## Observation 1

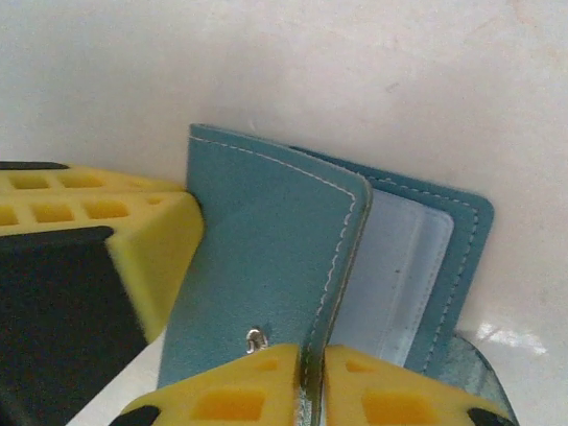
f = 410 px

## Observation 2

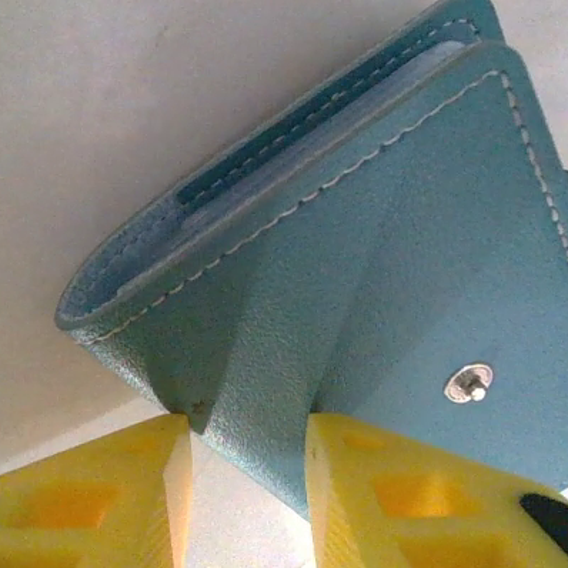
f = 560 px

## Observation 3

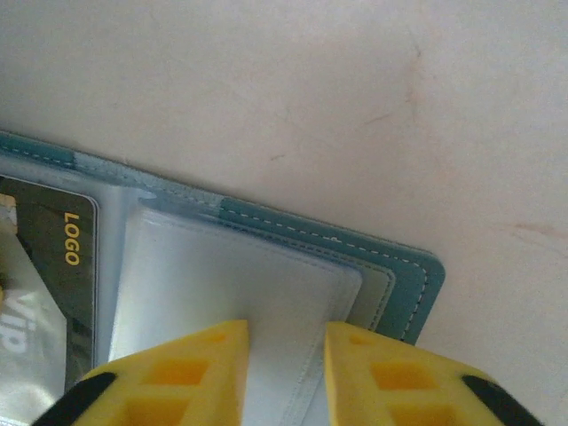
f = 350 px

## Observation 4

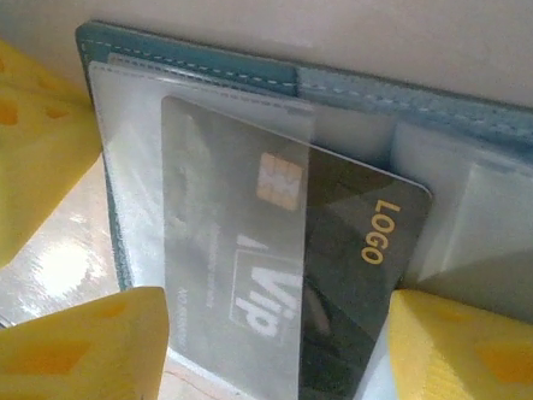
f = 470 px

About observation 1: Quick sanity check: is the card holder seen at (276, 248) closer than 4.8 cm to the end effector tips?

yes

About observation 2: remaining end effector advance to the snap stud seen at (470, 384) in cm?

0.7 cm

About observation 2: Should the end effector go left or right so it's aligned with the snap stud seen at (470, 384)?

right

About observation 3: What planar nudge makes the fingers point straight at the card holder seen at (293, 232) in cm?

0.1 cm right / 2.7 cm up

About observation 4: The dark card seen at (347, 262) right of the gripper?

yes

